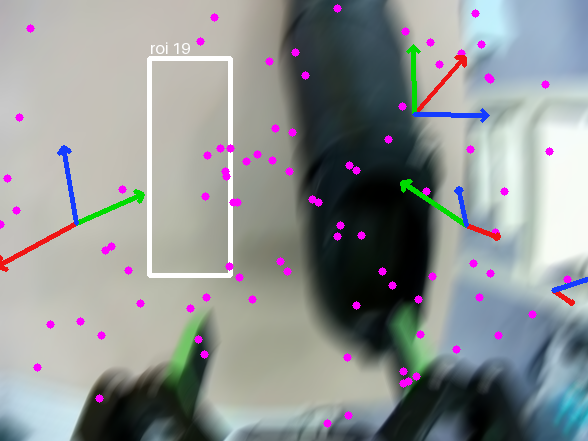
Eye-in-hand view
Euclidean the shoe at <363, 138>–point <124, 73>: 7.4 inches
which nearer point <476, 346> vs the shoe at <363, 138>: the shoe at <363, 138>
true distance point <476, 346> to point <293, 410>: 57.3 inches
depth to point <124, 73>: 8.3 inches
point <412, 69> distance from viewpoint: 8.9 inches
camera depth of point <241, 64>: 8.6 inches
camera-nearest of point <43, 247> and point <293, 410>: point <43, 247>
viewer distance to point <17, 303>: 9.8 inches
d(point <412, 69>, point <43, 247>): 13.6 inches
